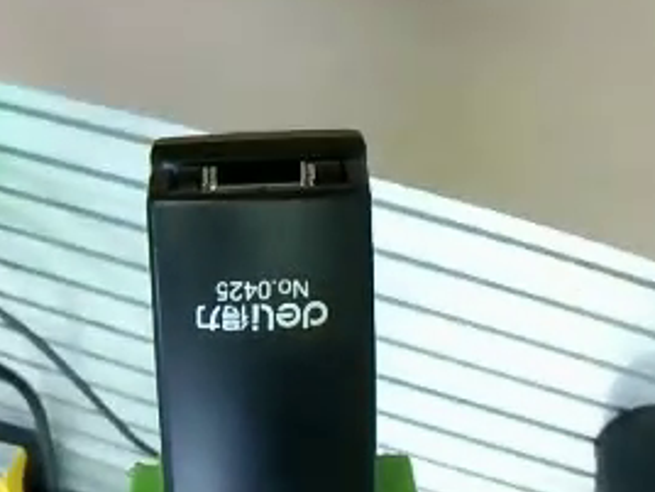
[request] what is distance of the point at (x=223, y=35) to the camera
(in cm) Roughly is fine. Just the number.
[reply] 26
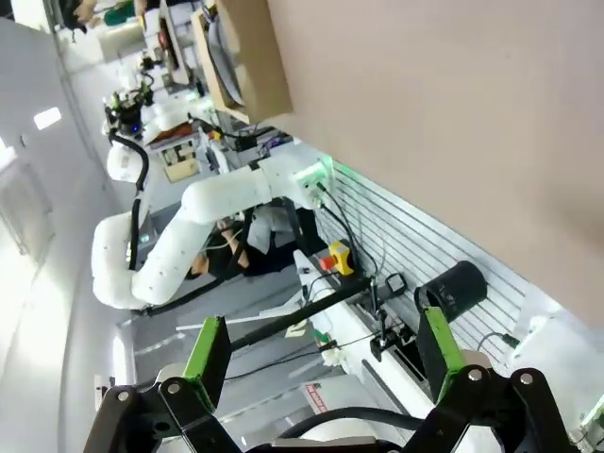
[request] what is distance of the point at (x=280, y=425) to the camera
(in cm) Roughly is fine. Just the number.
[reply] 242
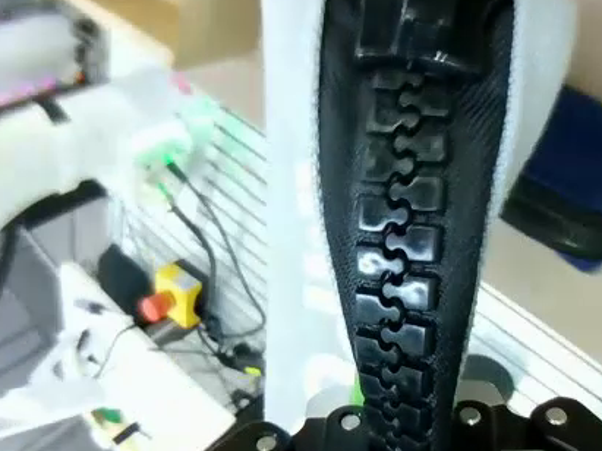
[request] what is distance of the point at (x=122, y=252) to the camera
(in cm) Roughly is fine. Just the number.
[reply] 99
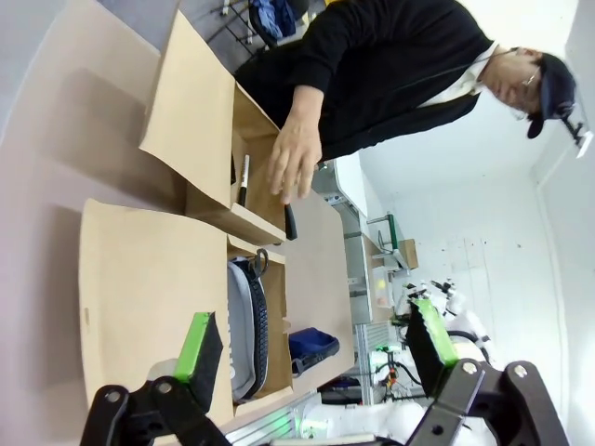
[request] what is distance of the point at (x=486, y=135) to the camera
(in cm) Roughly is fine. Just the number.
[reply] 269
